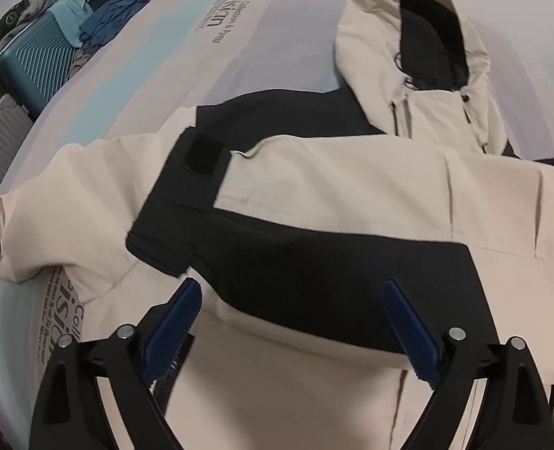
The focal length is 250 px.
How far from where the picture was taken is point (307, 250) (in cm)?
15.8

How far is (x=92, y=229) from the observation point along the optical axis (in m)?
0.164

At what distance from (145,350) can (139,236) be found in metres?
0.109

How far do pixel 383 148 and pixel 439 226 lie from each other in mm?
78

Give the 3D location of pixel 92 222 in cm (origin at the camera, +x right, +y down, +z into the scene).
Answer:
(-15.7, 0.0, 16.6)

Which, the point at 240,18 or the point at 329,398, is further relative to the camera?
the point at 240,18

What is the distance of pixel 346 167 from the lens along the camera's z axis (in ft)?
0.608

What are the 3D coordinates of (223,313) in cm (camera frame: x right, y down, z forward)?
(-3.5, 5.7, 15.0)

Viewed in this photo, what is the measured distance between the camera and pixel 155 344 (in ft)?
0.224

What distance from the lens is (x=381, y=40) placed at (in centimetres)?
22.0

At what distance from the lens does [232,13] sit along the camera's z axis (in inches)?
13.13

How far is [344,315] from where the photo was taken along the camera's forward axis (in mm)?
139

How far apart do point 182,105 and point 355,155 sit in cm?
21.1

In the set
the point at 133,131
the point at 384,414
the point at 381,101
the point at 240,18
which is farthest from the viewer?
the point at 240,18

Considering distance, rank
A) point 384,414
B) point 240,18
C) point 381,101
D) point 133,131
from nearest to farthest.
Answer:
point 384,414 < point 381,101 < point 133,131 < point 240,18

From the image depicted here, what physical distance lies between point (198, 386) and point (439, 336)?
0.486ft

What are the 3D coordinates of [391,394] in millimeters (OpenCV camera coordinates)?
(74, 116, 123)

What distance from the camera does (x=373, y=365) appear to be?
0.133m

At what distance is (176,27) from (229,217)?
46.1 cm

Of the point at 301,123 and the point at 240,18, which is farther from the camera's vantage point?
the point at 240,18

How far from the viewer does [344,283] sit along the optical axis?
147 mm

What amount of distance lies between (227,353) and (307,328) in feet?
0.181

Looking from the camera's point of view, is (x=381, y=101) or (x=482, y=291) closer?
(x=482, y=291)
